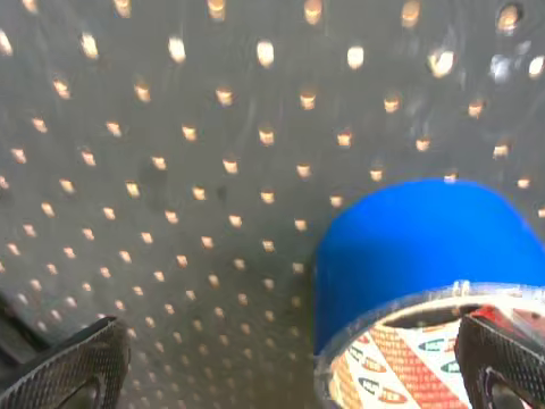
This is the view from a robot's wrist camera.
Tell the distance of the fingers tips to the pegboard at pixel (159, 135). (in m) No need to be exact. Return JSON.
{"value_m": 0.07}
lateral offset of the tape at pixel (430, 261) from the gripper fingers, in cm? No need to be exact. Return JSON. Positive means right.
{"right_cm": 4}
